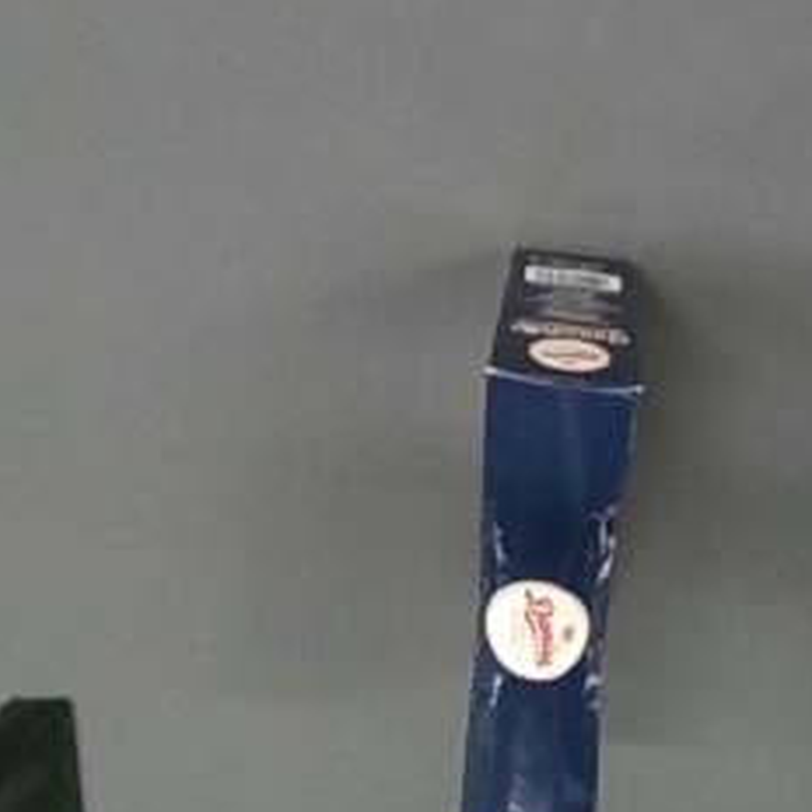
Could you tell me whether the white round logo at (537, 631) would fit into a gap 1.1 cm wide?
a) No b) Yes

a

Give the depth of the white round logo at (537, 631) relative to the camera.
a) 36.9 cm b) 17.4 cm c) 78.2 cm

a

